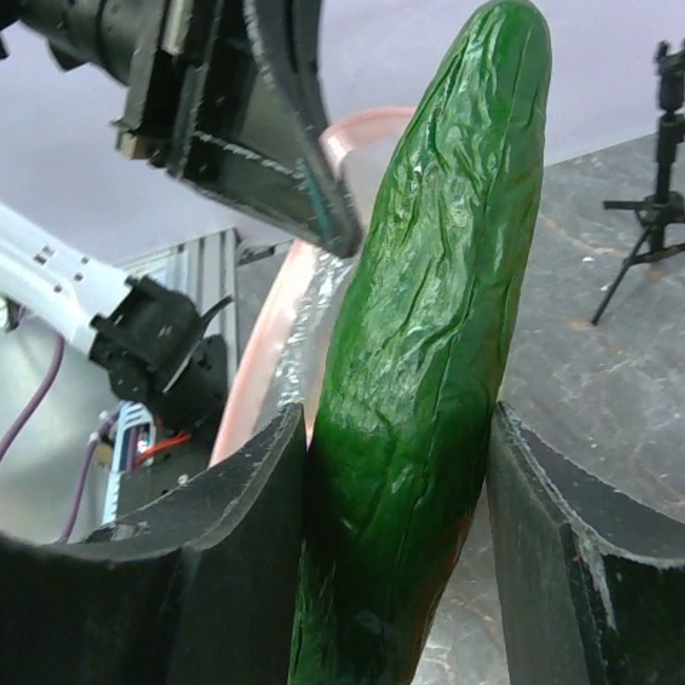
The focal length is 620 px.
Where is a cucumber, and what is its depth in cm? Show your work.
Pixel: (418, 353)
Edges: (335, 327), (505, 362)
Size in pixels = √((505 - 335)² + (362 - 327)²) = 174 px
Real size ≈ 3.8 cm
Distance = focal length × real size / size in pixels = 620 × 3.8 / 174 = 13.5 cm
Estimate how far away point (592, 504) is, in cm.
8.5
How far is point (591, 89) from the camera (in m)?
0.798
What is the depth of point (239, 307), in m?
0.712
